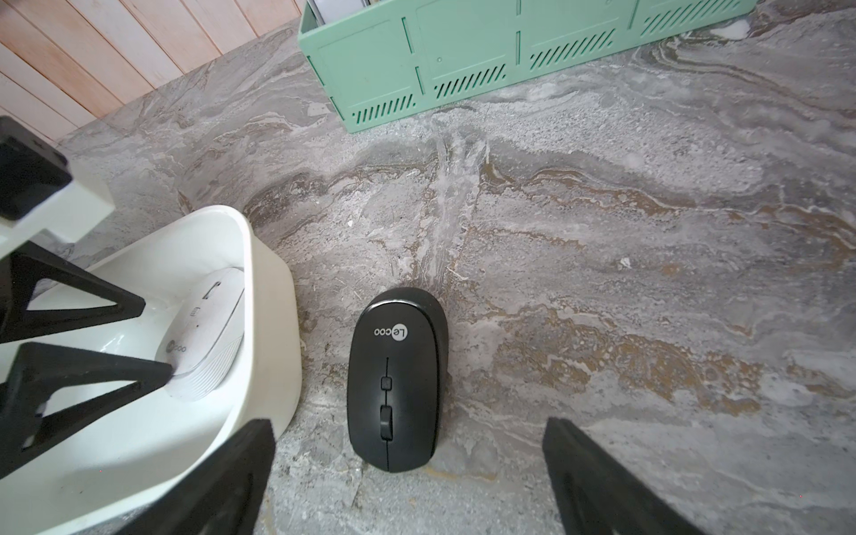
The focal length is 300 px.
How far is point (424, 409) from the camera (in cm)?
16.4
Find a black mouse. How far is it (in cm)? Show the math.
Pixel: (396, 380)
Opposite edges: (347, 375), (444, 383)
Size in the image = sqrt((444 - 347)^2 + (383 - 375)^2) = 97 px
Physical size: about 5.8 cm
Distance from the camera = focal length * physical size / size in the image = 300 * 5.8 / 97 = 17.9 cm
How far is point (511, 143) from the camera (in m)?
0.24
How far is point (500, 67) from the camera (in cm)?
25.0
